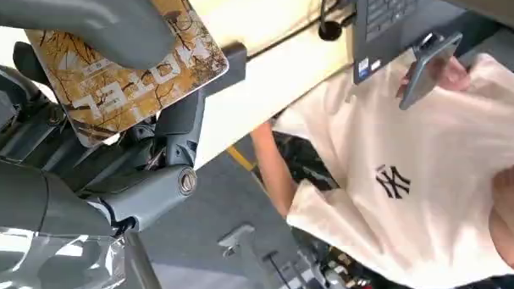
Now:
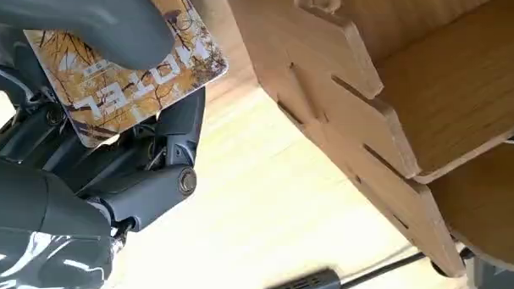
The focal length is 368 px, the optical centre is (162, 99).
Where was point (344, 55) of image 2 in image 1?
out of view
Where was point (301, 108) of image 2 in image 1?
out of view
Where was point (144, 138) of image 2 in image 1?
moved
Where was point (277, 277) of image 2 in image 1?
hidden
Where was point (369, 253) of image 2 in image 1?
[270, 29]
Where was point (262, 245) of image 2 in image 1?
hidden
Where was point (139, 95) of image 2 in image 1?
moved
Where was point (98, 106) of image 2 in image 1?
moved
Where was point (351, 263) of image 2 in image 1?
[256, 39]
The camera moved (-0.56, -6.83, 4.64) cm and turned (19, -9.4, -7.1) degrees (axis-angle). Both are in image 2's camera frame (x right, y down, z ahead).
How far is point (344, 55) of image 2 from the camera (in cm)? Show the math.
Same point in image 1: out of view, so can't triangulate
Depth by eye ≈ 10.3 cm
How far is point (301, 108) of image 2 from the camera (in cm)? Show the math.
Same point in image 1: out of view, so can't triangulate
Depth by eye ≈ 16.4 cm
